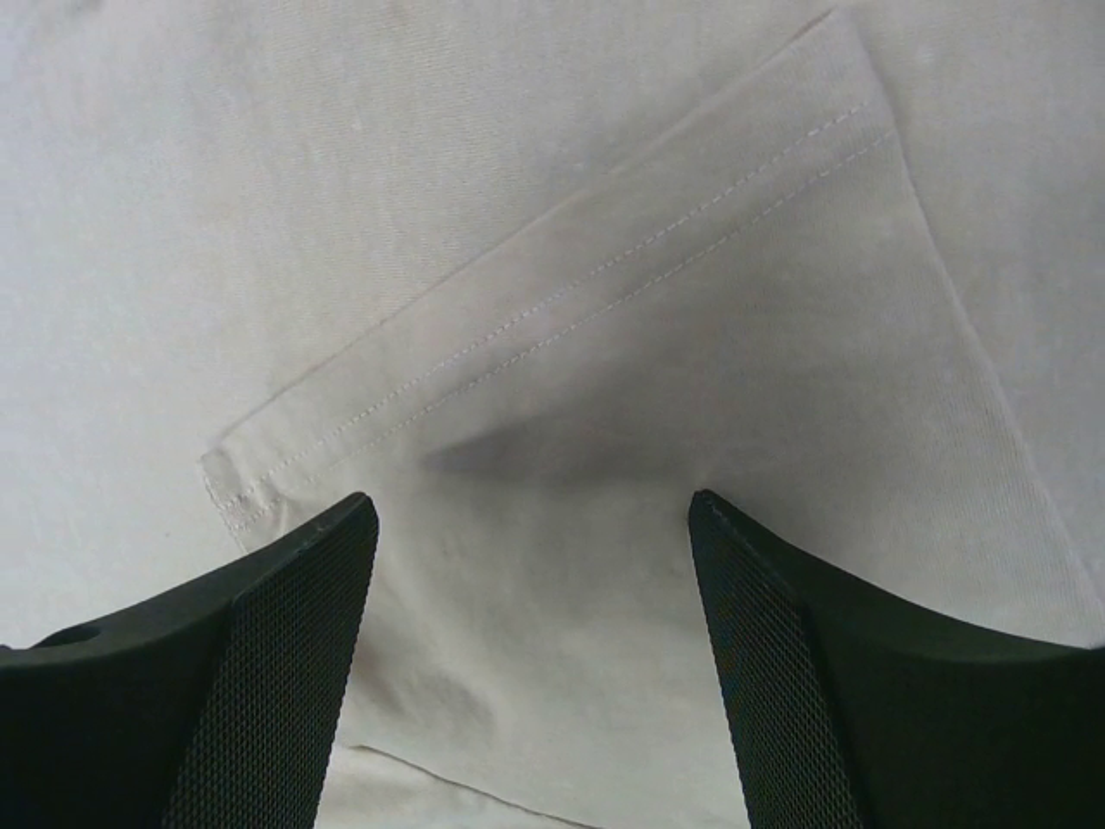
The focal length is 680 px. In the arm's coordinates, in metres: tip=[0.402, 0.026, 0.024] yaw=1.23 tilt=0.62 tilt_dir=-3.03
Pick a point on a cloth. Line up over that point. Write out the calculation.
Cloth: at (244, 180)
Spot straight below the gripper: (542, 490)
Gap right in the image ≈ -0.070 m
Gap up in the image ≈ 0.069 m
Image right, in the arm's axes = (cos(yaw), sin(yaw)) = (cos(1.23), sin(1.23)) = (0.334, 0.942)
Image up, in the arm's axes = (-sin(yaw), cos(yaw)) = (-0.942, 0.334)
Move = gap right · image right + gap up · image up = -0.070 · (0.334, 0.942) + 0.069 · (-0.942, 0.334) = (-0.088, -0.043) m
Target = tip + move = (0.402, 0.026) + (-0.088, -0.043) = (0.314, -0.017) m
Length of the move = √((-0.088)² + (-0.043)²) = 0.098 m
Lined up to begin with (within 0.02 m)? 0.098 ≥ 0.02, so no
